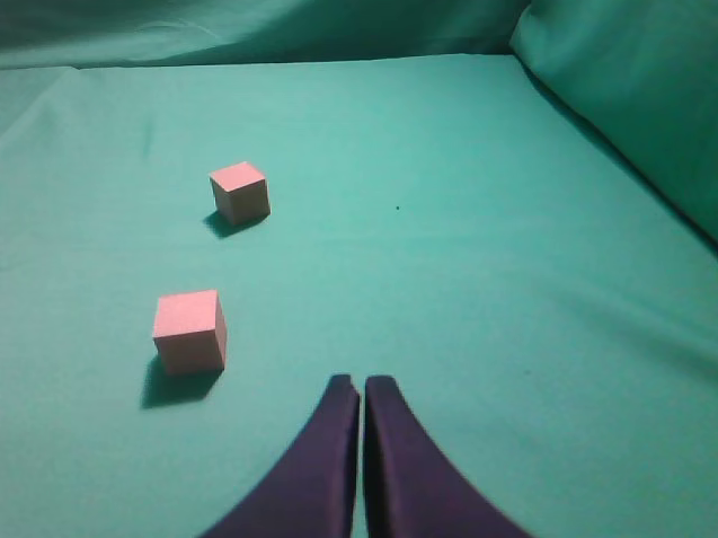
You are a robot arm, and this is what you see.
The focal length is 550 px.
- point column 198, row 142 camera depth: 505 millimetres.
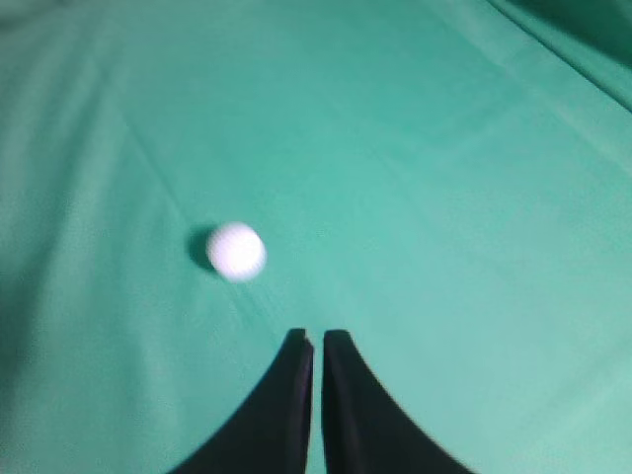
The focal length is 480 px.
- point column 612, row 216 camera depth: 387 millimetres.
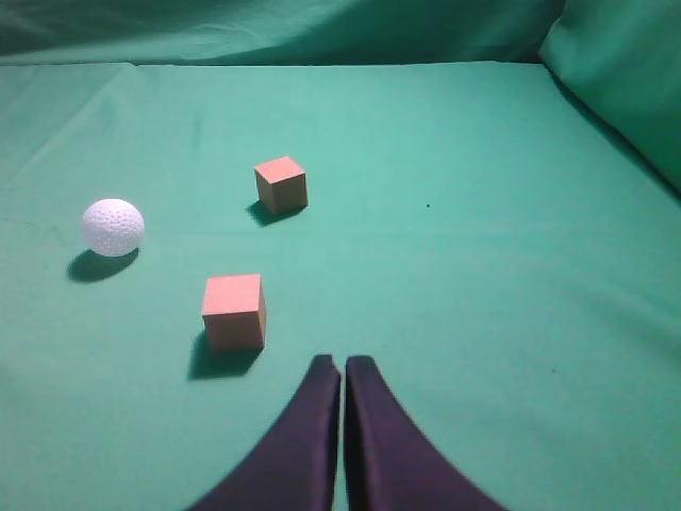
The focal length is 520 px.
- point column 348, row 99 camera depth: 580 millimetres.
